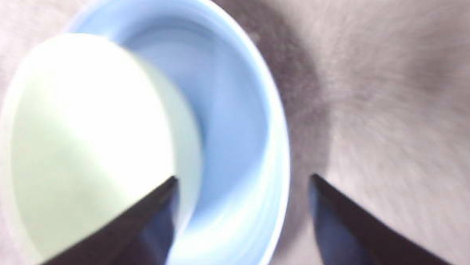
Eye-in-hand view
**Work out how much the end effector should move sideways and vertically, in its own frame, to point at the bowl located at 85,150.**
Move the gripper 10.4 cm left and 4.5 cm down.

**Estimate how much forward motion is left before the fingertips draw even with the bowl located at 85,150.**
That'd be 10.6 cm.

